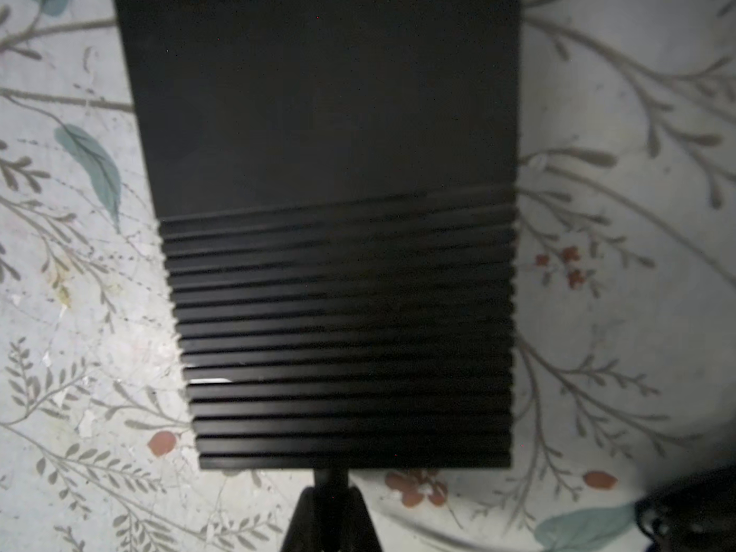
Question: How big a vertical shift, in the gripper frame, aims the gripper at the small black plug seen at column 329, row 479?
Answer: Estimate: 0.015 metres up.

